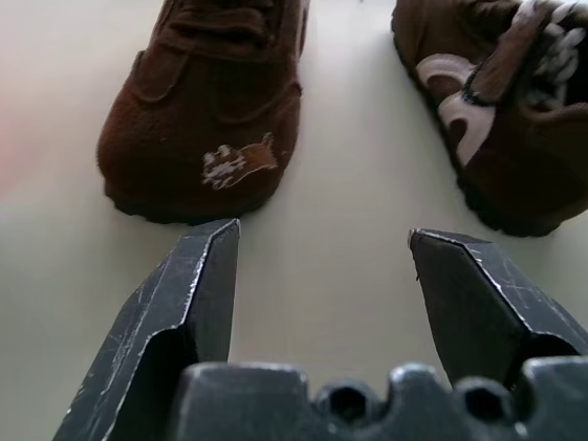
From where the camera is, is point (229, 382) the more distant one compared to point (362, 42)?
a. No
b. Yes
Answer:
a
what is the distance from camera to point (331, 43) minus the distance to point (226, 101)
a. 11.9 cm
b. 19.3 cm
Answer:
a
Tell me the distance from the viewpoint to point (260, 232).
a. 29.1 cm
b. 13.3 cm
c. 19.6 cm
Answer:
c
